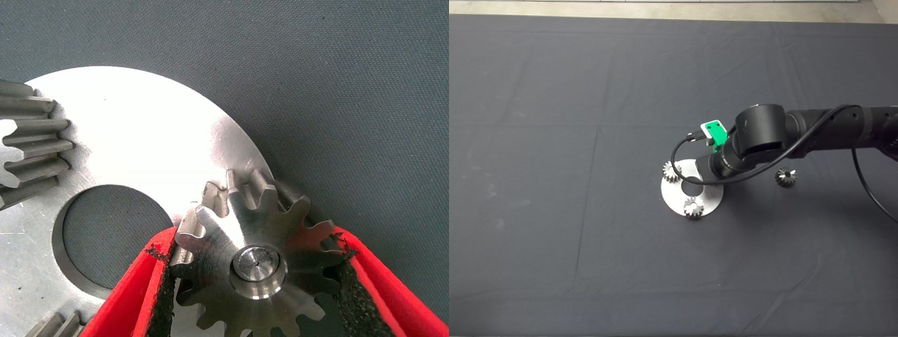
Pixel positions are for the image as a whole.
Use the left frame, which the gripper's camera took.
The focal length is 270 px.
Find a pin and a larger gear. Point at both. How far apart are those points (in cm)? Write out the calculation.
Pin: pixel (256, 263), depth ≈ 7.6 cm
Larger gear: pixel (224, 235), depth ≈ 7.3 cm
Difference in the image plane ≈ 1.2 cm
Depth difference = 7.6 - 7.3 = 0.3 cm
Straight-line distance = sqrt(difference in the image plane^2 + depth difference^2) = sqrt(1.2^2 + 0.3^2) = 1.2 cm
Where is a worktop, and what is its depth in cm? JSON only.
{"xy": [337, 84], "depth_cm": 10.9}
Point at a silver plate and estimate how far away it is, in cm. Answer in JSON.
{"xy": [140, 126], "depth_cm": 10.0}
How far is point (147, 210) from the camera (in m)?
0.11
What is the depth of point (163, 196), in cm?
10.5
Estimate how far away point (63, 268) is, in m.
0.11
